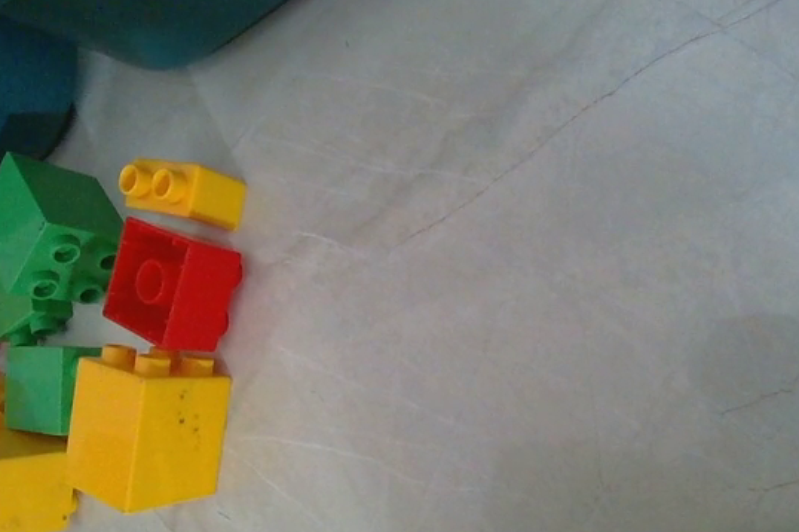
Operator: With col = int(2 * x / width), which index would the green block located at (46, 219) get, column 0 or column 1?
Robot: Column 0.
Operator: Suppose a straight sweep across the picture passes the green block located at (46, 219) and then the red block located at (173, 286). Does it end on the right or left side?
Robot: Right.
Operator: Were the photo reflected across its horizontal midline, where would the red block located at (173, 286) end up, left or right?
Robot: Left.
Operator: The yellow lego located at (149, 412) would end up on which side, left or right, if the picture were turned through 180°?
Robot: Right.
